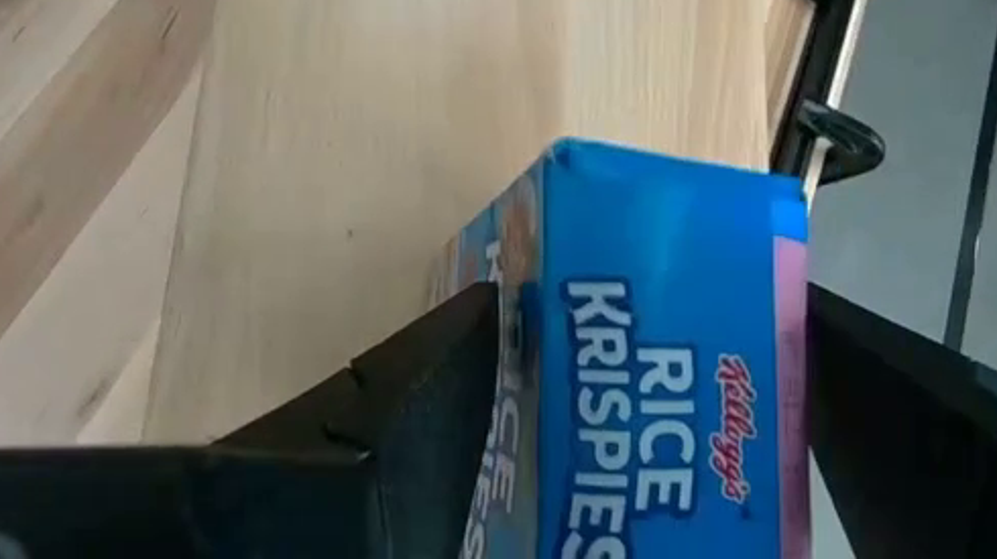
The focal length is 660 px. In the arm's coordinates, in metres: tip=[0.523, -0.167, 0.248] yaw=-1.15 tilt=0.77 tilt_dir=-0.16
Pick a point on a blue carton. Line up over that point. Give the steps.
Blue carton: pixel (674, 334)
Going straight down, the gripper lands at: (648, 307)
Offset right in the picture ≈ -0.010 m (measured in the arm's xy plane; from this camera angle, the point appears right of the landing spot)
Offset up in the picture ≈ -0.005 m
Picture right, in the arm's axes = (cos(yaw), sin(yaw)) = (cos(-1.15), sin(-1.15)) = (0.408, -0.913)
Picture up, in the arm's axes = (-sin(yaw), cos(yaw)) = (0.913, 0.408)
Move = offset right * picture right + offset up * picture up = -0.010 * (0.408, -0.913) + (-0.005) * (0.913, 0.408) = (-0.009, 0.007) m
New position = tip + move = (0.523, -0.167) + (-0.009, 0.007) = (0.514, -0.160) m
Distance to move = sqrt((-0.009)^2 + 0.007^2) = 0.011 m
Lined up to begin with (within 0.02 m)? 0.011 < 0.02, so yes
